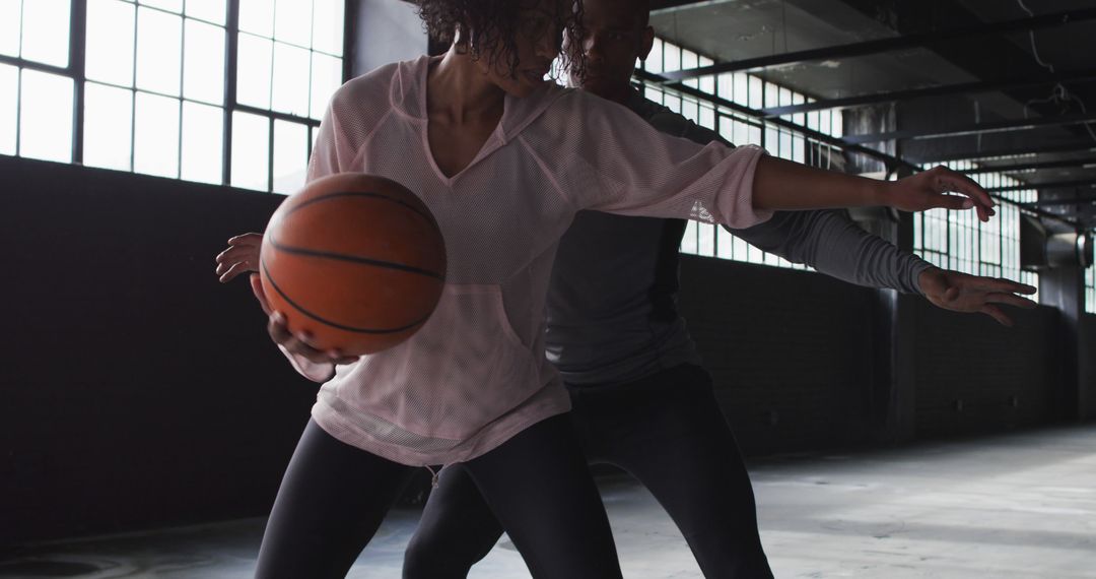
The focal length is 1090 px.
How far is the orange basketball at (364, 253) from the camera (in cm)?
155.8
